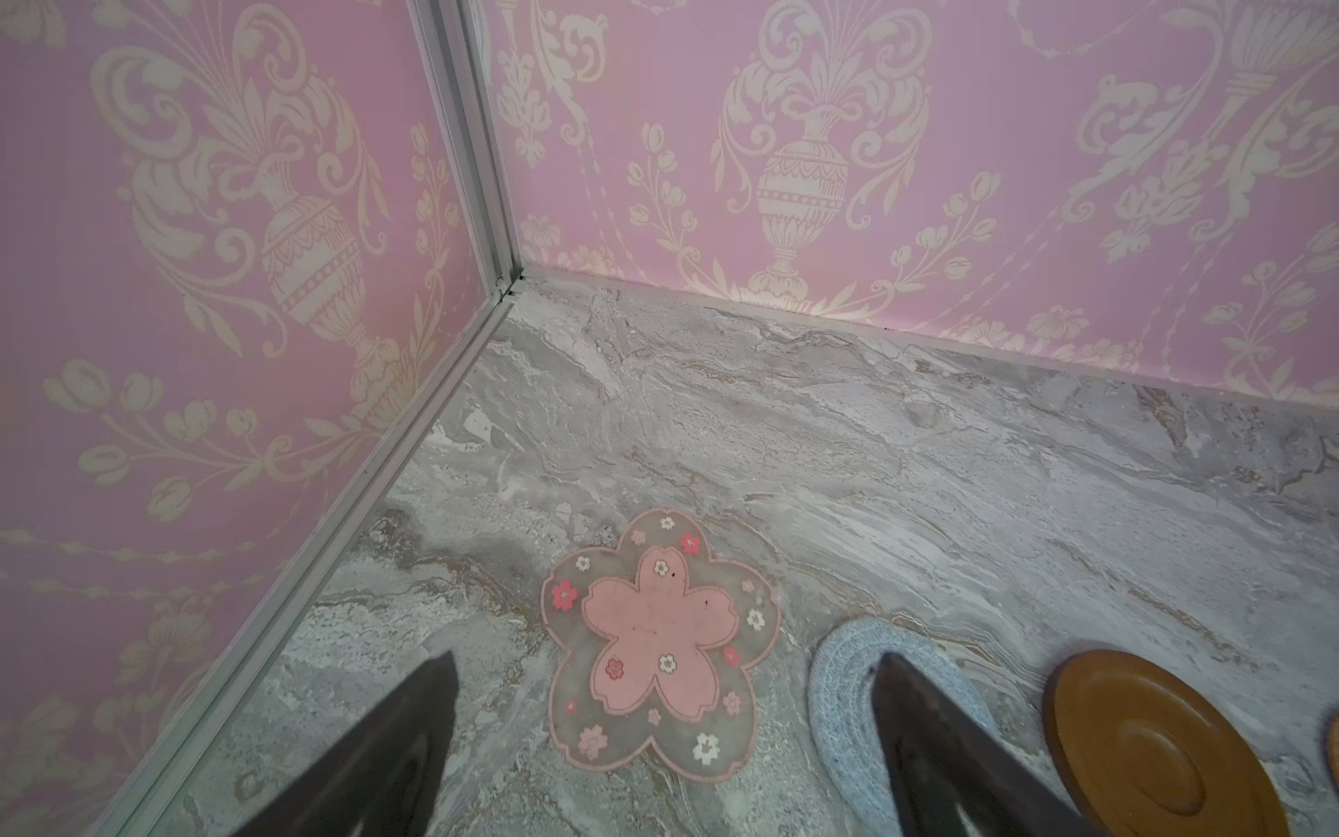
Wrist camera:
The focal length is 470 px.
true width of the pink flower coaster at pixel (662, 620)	136 mm.
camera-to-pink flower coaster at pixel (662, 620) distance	303 mm.
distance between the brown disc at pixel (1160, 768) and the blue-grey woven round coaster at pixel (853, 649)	171 mm.
